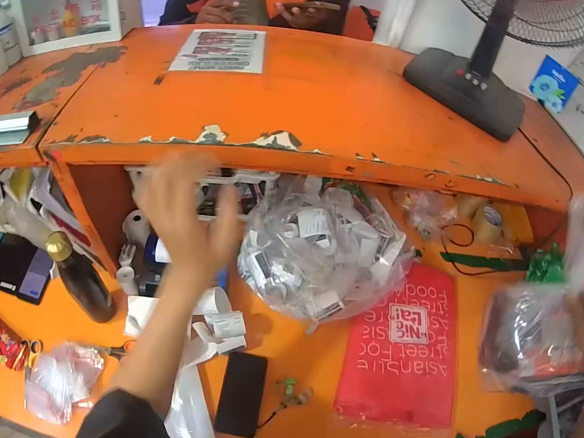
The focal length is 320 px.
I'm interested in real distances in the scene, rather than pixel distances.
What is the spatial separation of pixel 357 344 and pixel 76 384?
1.804 feet

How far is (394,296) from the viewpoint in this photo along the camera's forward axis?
0.65 m

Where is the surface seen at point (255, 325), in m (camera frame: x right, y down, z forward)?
(-0.073, 0.217, 0.635)

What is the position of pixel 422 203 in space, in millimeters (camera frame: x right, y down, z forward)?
(350, -44, 815)

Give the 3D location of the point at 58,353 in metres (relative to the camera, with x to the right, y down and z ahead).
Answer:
(-0.457, 0.258, 0.472)

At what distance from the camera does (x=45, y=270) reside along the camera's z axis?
1.903 feet

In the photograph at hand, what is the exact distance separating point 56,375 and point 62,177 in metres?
0.38

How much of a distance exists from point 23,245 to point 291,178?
0.66 meters

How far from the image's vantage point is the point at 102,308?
524 millimetres

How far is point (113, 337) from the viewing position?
54.4 centimetres

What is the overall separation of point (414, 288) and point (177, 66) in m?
0.64

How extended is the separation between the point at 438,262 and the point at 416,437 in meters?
0.45

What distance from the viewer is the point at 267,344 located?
0.60m

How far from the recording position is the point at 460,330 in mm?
641

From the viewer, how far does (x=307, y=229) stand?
57.9 centimetres

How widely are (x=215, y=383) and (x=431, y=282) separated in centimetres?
53.7

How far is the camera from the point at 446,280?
2.391ft

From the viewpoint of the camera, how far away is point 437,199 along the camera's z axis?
851 millimetres
